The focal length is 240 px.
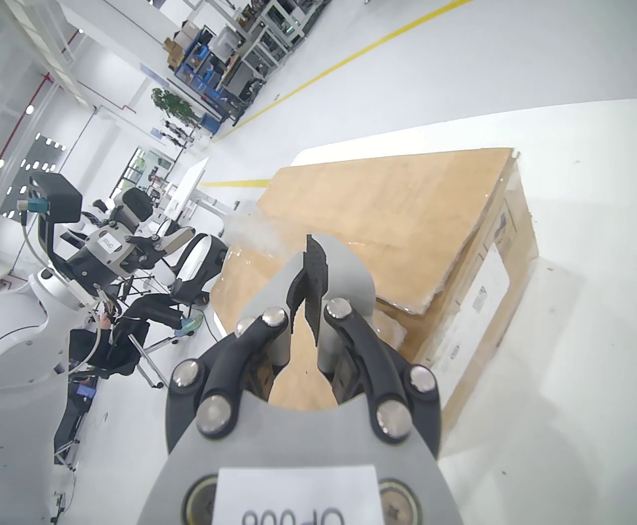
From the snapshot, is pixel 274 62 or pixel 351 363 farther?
pixel 274 62

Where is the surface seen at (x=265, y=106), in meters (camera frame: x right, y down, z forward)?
(-0.666, -2.417, 3.808)

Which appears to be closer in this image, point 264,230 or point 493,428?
point 493,428

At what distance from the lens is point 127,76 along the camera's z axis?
5267mm

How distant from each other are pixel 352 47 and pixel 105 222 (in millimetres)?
2995

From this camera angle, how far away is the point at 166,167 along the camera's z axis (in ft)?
20.121

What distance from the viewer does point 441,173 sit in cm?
15.7

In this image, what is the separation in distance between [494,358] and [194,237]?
98.47 inches

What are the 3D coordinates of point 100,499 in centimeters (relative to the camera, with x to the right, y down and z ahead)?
(-213.8, 254.9, 220.2)

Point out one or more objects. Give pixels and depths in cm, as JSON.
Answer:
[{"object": "pale label", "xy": [490, 279], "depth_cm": 15.4}]

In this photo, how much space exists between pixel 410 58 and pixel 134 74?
6.682m

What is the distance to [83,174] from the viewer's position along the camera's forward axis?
5489mm

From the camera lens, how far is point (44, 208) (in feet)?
0.738

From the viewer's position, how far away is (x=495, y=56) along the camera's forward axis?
1.075 meters

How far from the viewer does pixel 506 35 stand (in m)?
1.068

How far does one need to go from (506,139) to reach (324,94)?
8.364ft

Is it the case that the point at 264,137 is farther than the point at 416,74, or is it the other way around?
the point at 264,137

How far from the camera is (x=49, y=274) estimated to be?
26.5 centimetres
